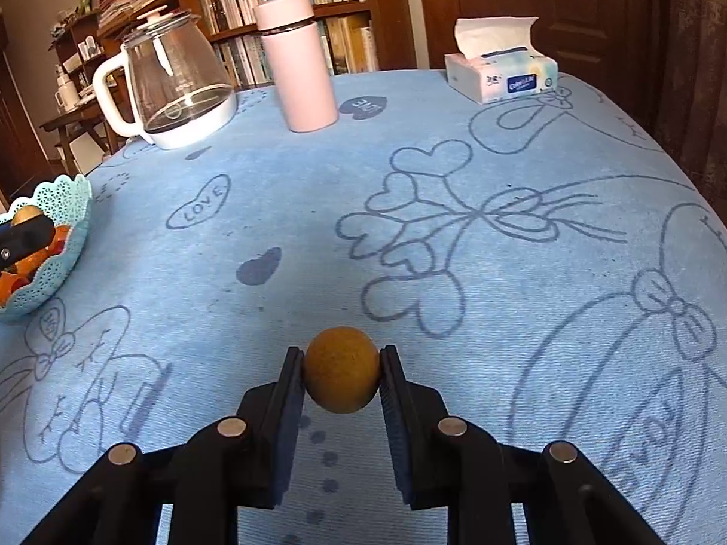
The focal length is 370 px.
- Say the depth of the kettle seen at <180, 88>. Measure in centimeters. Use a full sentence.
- In camera coordinates, the kettle seen at <180, 88> has a depth of 42.6 cm.
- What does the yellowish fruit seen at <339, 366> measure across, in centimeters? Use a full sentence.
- In reality, the yellowish fruit seen at <339, 366> is 2.3 cm wide.
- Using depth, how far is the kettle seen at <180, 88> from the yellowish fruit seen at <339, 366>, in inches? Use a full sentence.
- A straight line from the kettle seen at <180, 88> to the yellowish fruit seen at <339, 366> would be 18.5 in long.
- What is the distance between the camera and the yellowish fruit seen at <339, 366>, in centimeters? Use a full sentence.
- From the viewpoint of this photo, the yellowish fruit seen at <339, 366> is 10.7 cm away.
